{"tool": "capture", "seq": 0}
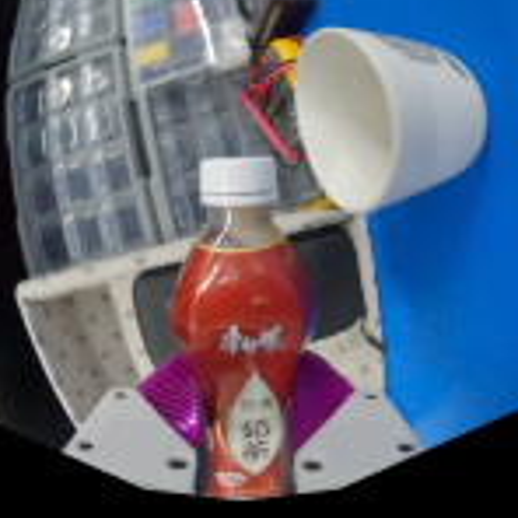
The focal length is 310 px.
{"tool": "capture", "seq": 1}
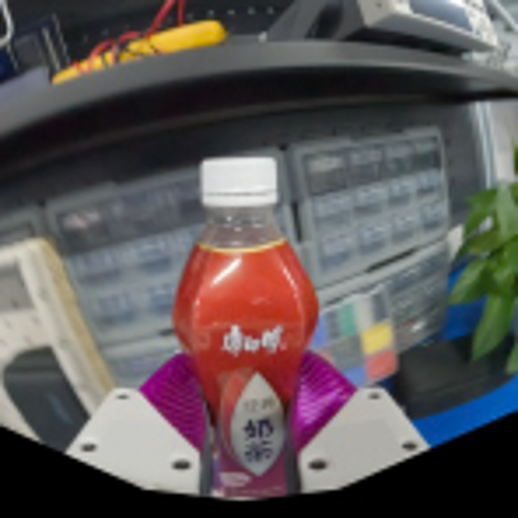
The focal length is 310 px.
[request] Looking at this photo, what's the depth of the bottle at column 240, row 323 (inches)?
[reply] approximately 3.9 inches
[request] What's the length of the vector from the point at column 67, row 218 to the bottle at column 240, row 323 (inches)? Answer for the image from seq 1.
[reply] approximately 11.3 inches
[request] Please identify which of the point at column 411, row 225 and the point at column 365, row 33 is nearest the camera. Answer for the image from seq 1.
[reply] the point at column 365, row 33
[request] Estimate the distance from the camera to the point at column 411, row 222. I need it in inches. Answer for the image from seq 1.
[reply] approximately 16.7 inches
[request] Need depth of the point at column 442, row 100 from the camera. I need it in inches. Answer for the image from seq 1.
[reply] approximately 22.4 inches
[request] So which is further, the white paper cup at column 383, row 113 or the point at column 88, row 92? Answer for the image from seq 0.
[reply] the point at column 88, row 92
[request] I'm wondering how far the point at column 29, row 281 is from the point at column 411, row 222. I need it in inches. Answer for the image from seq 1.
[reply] approximately 19.1 inches
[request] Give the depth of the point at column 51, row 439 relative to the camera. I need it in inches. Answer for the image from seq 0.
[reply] approximately 12.4 inches
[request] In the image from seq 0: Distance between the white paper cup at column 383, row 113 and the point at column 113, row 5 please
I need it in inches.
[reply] approximately 16.0 inches
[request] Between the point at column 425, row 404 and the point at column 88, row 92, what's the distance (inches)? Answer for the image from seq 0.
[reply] approximately 20.5 inches
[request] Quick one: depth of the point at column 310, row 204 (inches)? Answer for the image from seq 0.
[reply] approximately 12.4 inches
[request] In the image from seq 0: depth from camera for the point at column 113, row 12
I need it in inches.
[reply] approximately 11.0 inches
